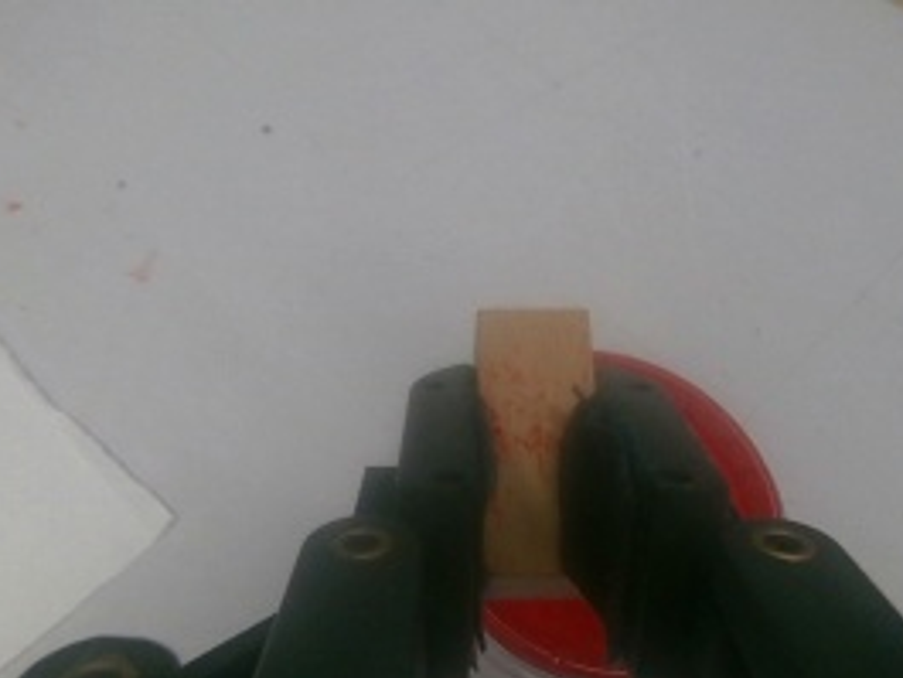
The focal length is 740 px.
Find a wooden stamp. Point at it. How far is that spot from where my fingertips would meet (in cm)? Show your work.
Where the fingertips would meet: at (527, 451), depth ≈ 11.2 cm
Wooden stamp: at (533, 448), depth ≈ 9.5 cm
Forward = object depth - fingertip depth = 9.5 - 11.2 = -1.7 cm
Right of the fingertips ≈ -0.1 cm
Down from the fingertips ≈ -0.1 cm
Distance = sqrt(forward^2 + right^2 + down^2) = sqrt((-1.7)^2 + (-0.1)^2 + (-0.1)^2) = 1.7 cm
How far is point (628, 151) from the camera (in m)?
0.236
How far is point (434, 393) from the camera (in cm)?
9.5
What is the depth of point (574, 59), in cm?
25.8
